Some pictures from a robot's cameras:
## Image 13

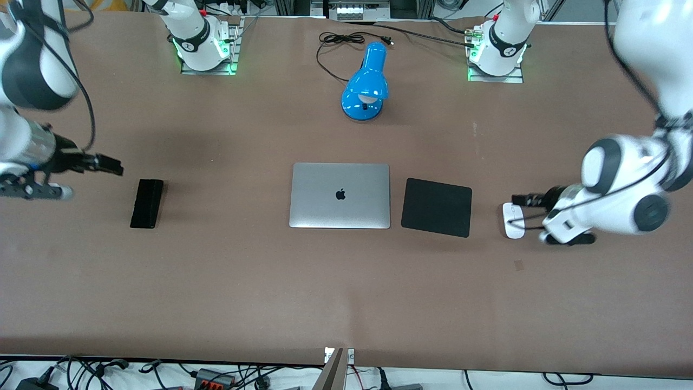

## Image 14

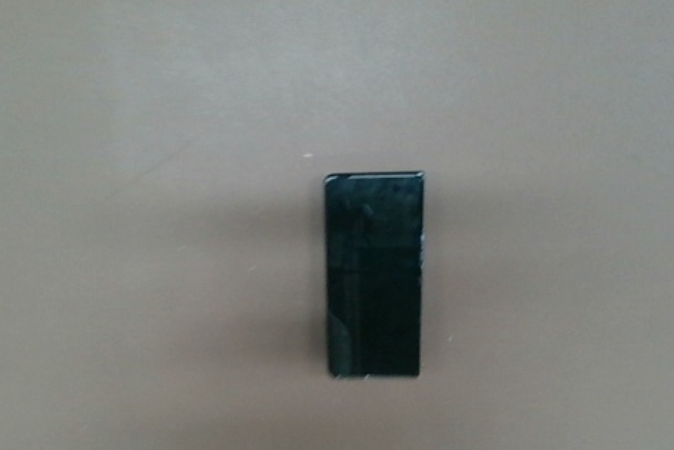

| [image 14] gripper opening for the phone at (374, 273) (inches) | 2.7 |
